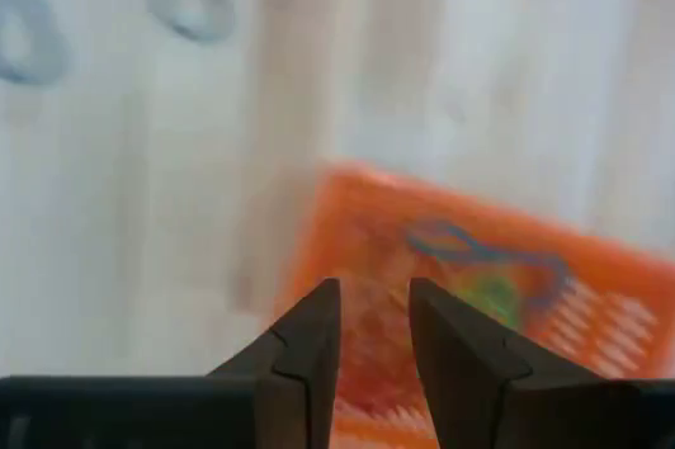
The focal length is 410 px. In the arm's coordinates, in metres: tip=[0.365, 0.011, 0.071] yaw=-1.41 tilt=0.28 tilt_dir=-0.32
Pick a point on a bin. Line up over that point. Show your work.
Bin: at (621, 291)
Spot straight below the gripper: (336, 244)
Offset right in the image ≈ 0.123 m
Offset up in the image ≈ -0.020 m
Image right, in the arm's axes = (cos(yaw), sin(yaw)) = (cos(-1.41), sin(-1.41)) = (0.160, -0.987)
Image up, in the arm's axes = (-sin(yaw), cos(yaw)) = (0.987, 0.160)
Move = offset right × image right + offset up × image up = 0.123 × (0.160, -0.987) + (-0.020) × (0.987, 0.160) = (0.000, -0.125) m
New position = tip + move = (0.365, 0.011) + (0.000, -0.125) = (0.365, -0.114) m
Length of the move = √(0.000² + (-0.125)²) = 0.125 m
Lined up already (within 0.02 m)? 0.125 ≥ 0.02, so no
